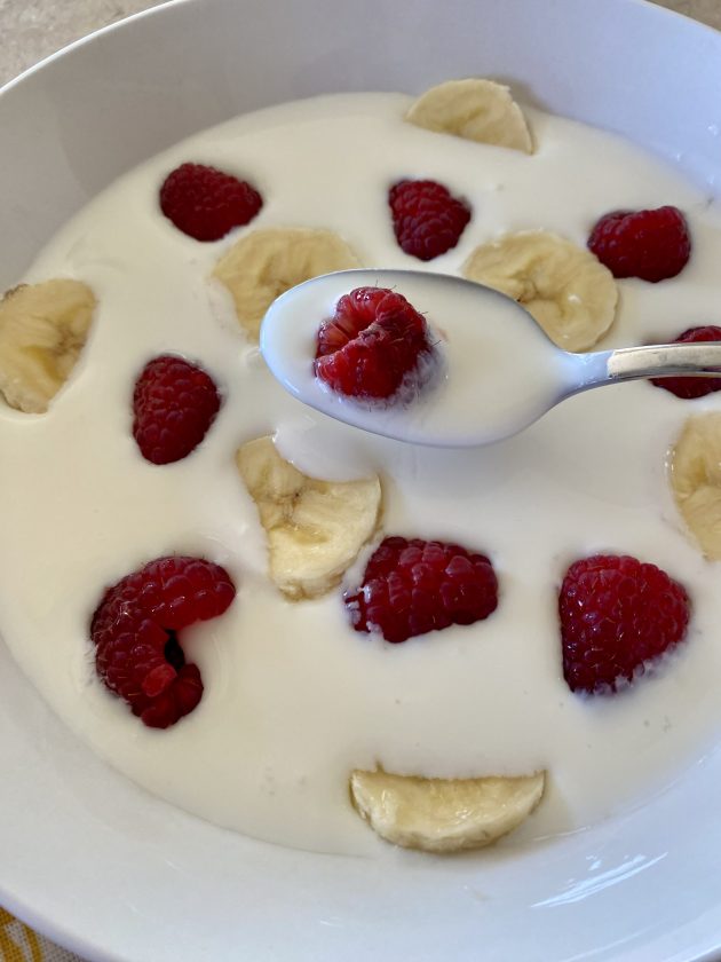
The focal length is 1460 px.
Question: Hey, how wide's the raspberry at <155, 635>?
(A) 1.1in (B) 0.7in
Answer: B

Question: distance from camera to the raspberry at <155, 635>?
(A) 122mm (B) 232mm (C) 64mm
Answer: B

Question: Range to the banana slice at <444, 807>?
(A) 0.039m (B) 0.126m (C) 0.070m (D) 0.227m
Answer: D

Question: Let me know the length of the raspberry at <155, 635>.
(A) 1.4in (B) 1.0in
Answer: B

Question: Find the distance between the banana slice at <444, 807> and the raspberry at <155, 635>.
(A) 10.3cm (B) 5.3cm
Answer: B

